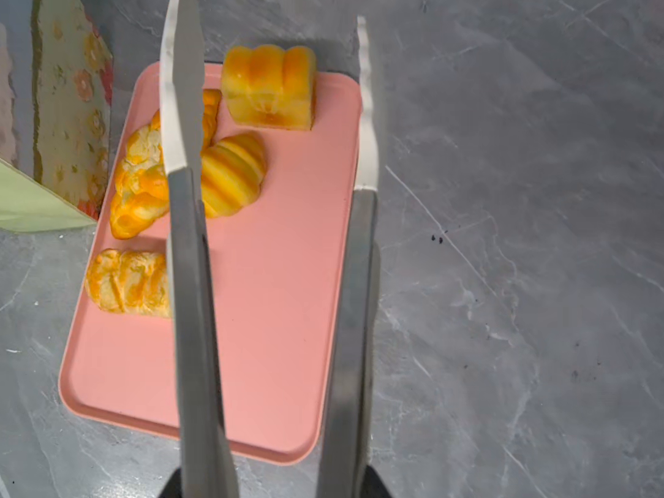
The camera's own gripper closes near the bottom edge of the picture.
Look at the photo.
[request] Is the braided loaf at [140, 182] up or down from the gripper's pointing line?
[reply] It's down in the gripper's frame.
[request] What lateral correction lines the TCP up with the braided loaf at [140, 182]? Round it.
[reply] I'd say 13 centimeters left.
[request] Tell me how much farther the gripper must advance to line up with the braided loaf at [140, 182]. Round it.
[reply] Around 36 centimeters to go.
